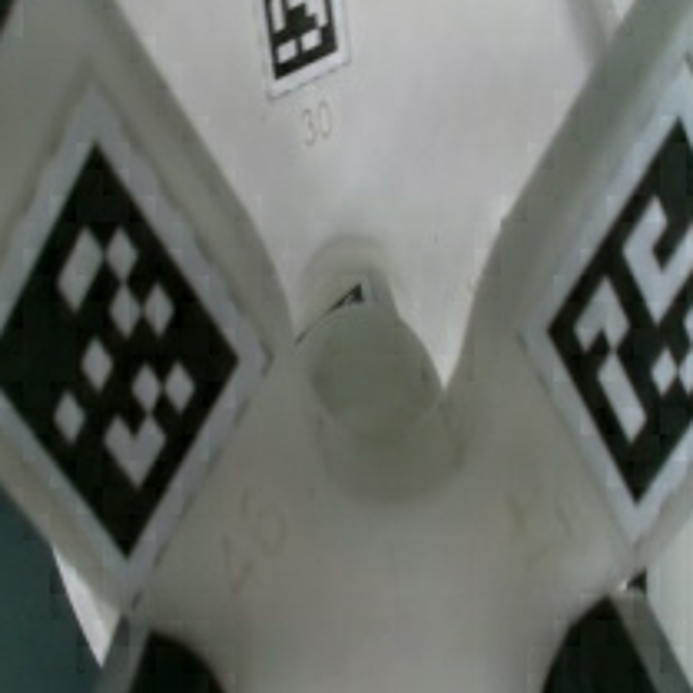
Operator: What distance separates point column 157, row 147 from the camera? Give it in cm. A rough figure will do. Tell me briefly.
Robot: 5 centimeters, roughly.
Operator: Tell me whether point column 455, row 213 is closer to the camera than point column 432, row 601. Reply YES or NO.
Robot: NO
Operator: camera to point column 157, row 58 distance pls
Give it in cm. A rough figure will do. Tell me briefly.
Robot: I'd estimate 16 centimeters.
Operator: How distant is point column 157, row 147 from point column 247, row 412? Give it in cm. A rough figure will do. Tell me briefly.
Robot: Around 2 centimeters, point to point.
Operator: Are the camera and point column 382, row 240 separated by more than 10 centimeters? Reply YES or NO.
Robot: YES
Operator: What depth would a depth sensor at the camera report for point column 674, row 240? Give it in cm. A rough figure will do. Tell me briefly.
Robot: Depth: 6 centimeters.
